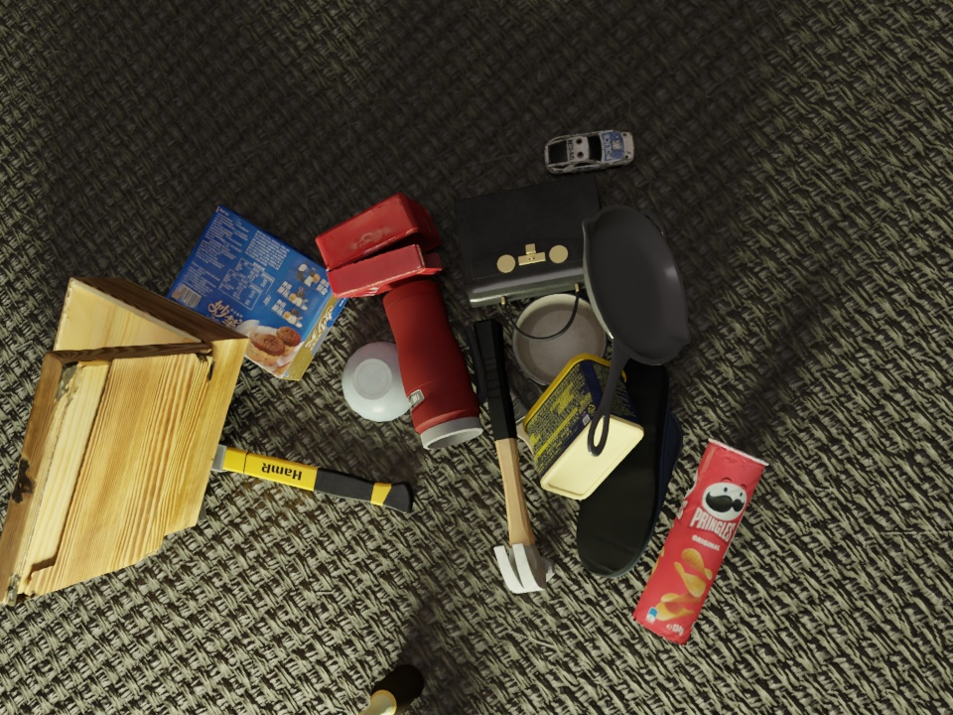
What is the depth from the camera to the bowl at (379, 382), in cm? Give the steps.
Opposite edges: (377, 341), (377, 422)
Physical size parallel to the image plane ≈ 10.5 cm
Size in the image = 422 - 341 = 81 px
Focal length ≈ 910 px
Depth = focal length · physical size / size in the image = 910 · 10.5 / 81 = 118.0 cm
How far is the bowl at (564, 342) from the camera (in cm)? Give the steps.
Opposite edges: (514, 357), (595, 313)
Physical size parallel to the image plane ≈ 11.4 cm
Size in the image = √((595 - 514)² + (357 - 313)²) = 92 px
Depth = focal length · physical size / size in the image = 910 · 11.4 / 92 = 112.8 cm
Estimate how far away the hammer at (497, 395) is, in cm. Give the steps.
Opposite edges: (474, 324), (529, 592)
Physical size parallel to the image plane ≈ 33.0 cm
Size in the image = √((529 - 474)² + (592 - 324)²) = 274 px
Depth = focal length · physical size / size in the image = 910 · 33.0 / 274 = 109.6 cm
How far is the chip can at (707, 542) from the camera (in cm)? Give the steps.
Opposite edges: (740, 451), (657, 635)
Physical size parallel to the image plane ≈ 23.5 cm
Size in the image = √((740 - 657)² + (635 - 451)²) = 202 px
Depth = focal length · physical size / size in the image = 910 · 23.5 / 202 = 105.9 cm
